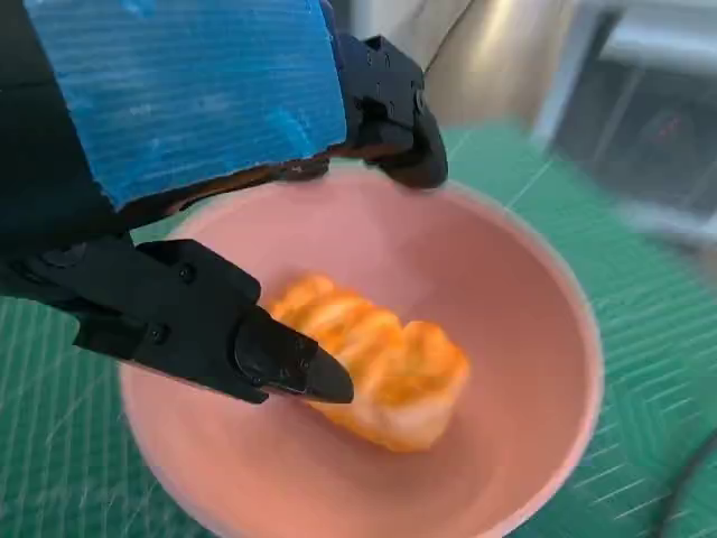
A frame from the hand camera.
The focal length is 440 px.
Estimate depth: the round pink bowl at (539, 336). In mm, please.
215 mm.

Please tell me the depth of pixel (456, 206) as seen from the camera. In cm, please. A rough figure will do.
24 cm.

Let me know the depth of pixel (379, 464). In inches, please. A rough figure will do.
8 in.

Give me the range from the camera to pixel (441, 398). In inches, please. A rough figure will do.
8 in.

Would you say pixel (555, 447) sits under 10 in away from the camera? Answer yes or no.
Yes.

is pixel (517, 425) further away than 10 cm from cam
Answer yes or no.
Yes.

